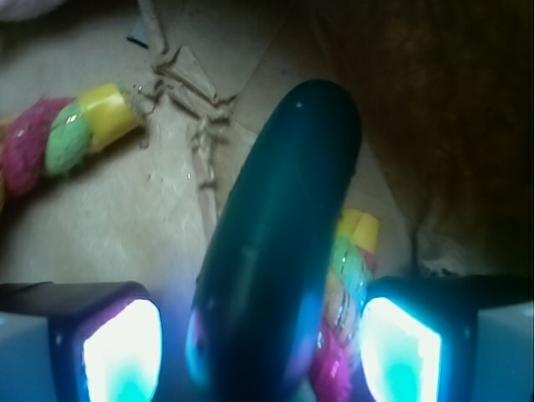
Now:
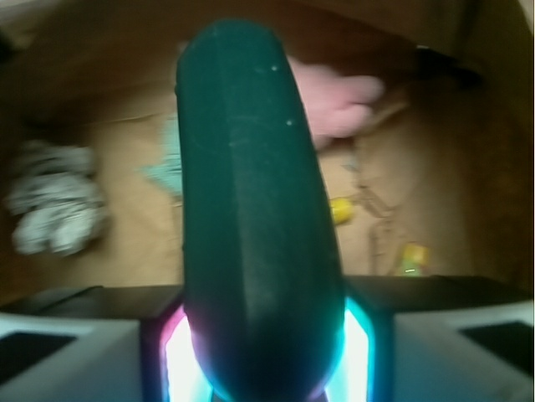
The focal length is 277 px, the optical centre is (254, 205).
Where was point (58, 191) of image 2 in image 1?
out of view
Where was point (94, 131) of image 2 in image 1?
out of view
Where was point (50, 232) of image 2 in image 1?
out of view
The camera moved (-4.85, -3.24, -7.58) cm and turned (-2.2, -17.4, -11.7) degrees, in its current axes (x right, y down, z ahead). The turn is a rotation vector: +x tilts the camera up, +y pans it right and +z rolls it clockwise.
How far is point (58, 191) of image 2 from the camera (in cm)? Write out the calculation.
Same point in image 1: out of view, so can't triangulate
Depth ~ 15.9 cm
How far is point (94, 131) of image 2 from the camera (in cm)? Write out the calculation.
Same point in image 1: out of view, so can't triangulate
Depth ~ 18.3 cm
